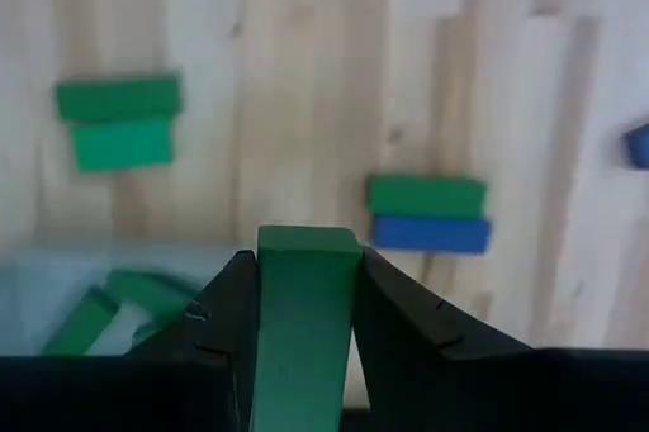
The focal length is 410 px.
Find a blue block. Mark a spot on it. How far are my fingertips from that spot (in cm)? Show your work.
Where the fingertips would meet: pixel (311, 271), depth ≈ 10.9 cm
Blue block: pixel (404, 233), depth ≈ 26.4 cm
Forward = object depth - fingertip depth = 26.4 - 10.9 = 15.5 cm
Right of the fingertips ≈ 7.5 cm
Down from the fingertips ≈ 0.2 cm
Distance = sqrt(forward^2 + right^2 + down^2) = sqrt(15.5^2 + 7.5^2 + 0.2^2) = 17.2 cm
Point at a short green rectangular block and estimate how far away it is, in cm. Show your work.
Pixel: (119, 146)
Opposite edges: (75, 150), (171, 140)
Size in pixels = sqrt((171 - 75)^2 + (150 - 140)^2) = 97 px
Actual size ≈ 6.0 cm
Distance from the camera = focal length * actual size / size in pixels = 410 * 6.0 / 97 = 25.4 cm
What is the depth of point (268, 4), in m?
0.248
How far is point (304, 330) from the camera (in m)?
0.097
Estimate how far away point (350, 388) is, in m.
0.307
